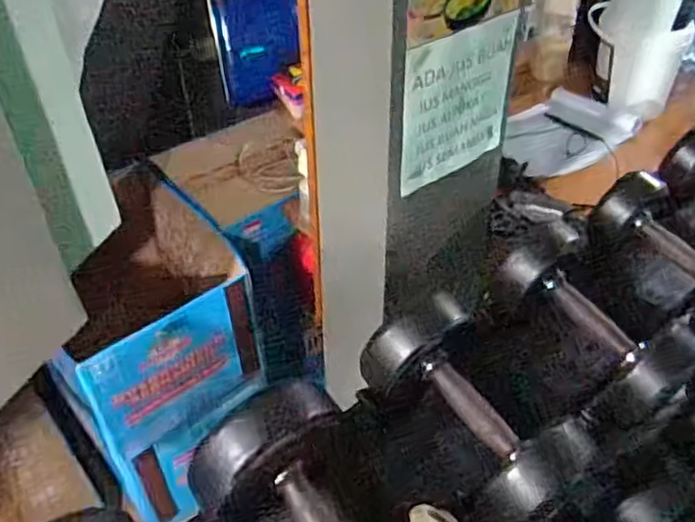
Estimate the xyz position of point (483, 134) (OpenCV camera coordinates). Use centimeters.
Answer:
(21.2, -19.7, 98.0)

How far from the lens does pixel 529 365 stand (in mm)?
854

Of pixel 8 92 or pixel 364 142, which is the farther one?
pixel 364 142

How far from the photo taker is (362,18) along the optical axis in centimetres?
76.9

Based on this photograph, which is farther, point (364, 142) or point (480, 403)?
point (364, 142)

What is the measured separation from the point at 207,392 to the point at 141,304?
15.83 inches

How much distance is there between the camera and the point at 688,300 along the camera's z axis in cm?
92.6

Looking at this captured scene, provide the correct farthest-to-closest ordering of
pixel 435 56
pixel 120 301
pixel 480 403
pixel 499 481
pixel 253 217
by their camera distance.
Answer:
pixel 120 301
pixel 253 217
pixel 435 56
pixel 480 403
pixel 499 481

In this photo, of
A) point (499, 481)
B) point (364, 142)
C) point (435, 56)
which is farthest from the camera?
point (364, 142)

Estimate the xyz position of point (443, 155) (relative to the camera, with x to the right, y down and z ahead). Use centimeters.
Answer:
(14.1, -15.6, 93.2)

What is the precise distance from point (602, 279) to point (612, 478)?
283 millimetres

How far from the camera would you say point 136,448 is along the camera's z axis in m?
1.131

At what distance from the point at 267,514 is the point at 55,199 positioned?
470mm

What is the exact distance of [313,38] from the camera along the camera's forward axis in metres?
0.864

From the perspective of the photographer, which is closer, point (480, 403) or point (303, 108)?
point (480, 403)

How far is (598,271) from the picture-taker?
971 millimetres

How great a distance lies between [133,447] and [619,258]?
0.842 metres

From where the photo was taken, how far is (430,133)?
0.884 m

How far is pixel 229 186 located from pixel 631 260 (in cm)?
74.1

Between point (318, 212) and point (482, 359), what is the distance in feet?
1.255

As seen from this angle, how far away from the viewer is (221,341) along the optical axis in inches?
43.80

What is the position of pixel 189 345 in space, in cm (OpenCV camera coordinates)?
(-25.1, 13.3, 107.1)

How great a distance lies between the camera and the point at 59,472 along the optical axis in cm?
136.3
